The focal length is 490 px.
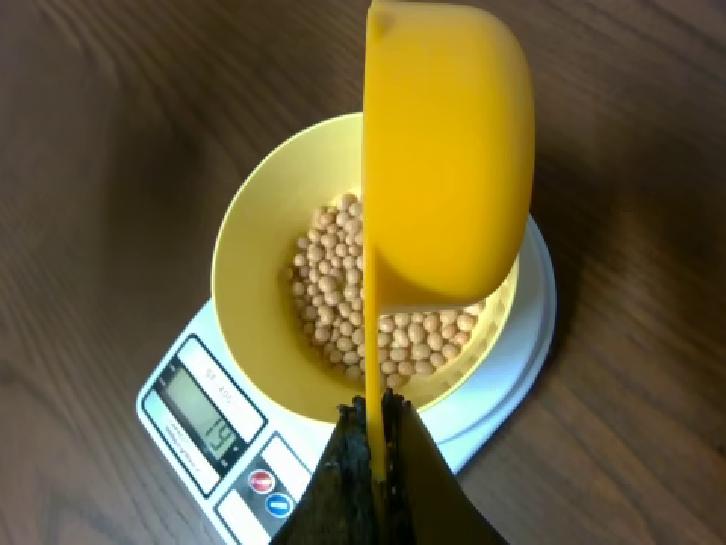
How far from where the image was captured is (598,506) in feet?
0.69

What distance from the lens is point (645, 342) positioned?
218mm

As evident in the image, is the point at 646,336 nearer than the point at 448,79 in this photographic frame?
No

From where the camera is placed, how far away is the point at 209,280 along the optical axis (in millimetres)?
298

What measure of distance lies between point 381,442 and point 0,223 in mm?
411

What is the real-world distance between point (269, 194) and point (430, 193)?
0.13 m

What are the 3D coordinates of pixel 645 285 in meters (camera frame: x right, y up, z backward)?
(0.129, -0.006, -0.223)

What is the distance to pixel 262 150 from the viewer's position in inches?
12.15

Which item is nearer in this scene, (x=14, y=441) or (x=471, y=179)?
(x=471, y=179)

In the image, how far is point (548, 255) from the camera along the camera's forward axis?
21.8cm

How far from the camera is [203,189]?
316 mm

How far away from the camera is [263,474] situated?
24.0 centimetres

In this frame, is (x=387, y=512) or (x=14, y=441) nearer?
(x=387, y=512)

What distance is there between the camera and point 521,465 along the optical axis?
222mm

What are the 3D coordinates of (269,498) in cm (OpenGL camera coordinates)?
(-4.5, -10.9, -23.6)

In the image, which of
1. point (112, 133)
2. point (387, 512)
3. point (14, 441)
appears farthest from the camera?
point (112, 133)

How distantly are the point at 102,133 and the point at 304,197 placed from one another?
0.745 ft

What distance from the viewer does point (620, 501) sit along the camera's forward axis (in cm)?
20.7

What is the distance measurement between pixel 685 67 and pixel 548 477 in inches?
8.21

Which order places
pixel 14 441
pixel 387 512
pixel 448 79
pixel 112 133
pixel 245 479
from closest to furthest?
pixel 387 512
pixel 448 79
pixel 245 479
pixel 14 441
pixel 112 133

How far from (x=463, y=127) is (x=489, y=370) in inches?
5.13

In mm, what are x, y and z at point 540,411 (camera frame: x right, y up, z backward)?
(82, -64, -225)

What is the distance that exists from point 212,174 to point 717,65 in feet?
0.93
